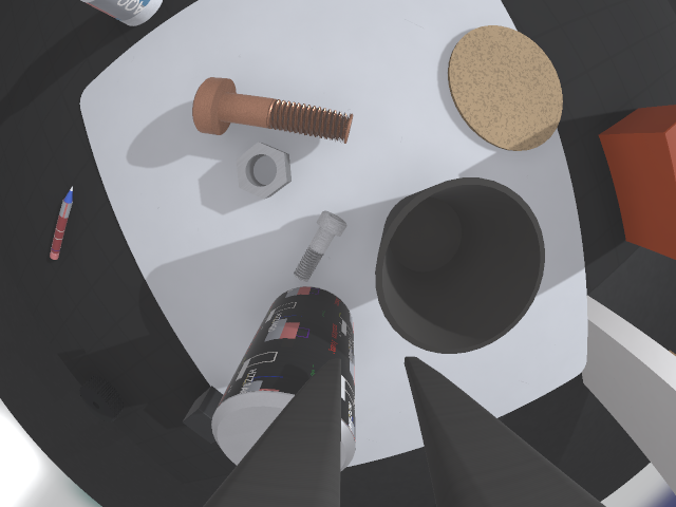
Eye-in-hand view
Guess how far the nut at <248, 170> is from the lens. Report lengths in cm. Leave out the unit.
19.2
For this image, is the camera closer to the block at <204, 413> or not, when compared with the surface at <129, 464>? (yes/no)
yes
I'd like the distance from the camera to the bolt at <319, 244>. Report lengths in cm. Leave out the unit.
19.9
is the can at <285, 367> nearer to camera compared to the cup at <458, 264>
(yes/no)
yes
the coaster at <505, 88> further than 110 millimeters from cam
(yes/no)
yes
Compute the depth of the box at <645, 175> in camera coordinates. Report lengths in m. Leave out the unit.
0.147
